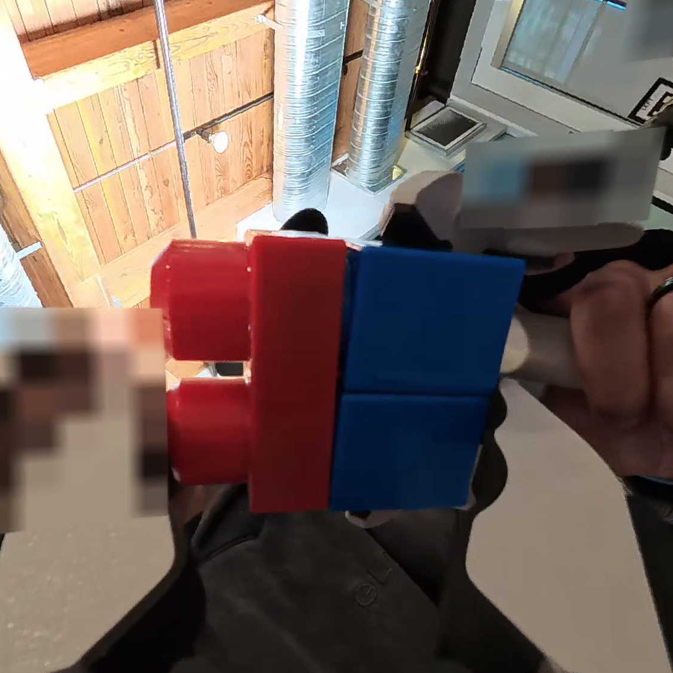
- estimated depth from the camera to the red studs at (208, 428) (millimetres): 104
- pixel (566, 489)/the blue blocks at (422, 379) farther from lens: blue blocks at (422, 379)
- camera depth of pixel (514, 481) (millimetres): 86
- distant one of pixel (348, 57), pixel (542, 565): pixel (348, 57)
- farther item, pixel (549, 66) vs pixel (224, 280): pixel (549, 66)
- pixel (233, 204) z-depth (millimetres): 3960
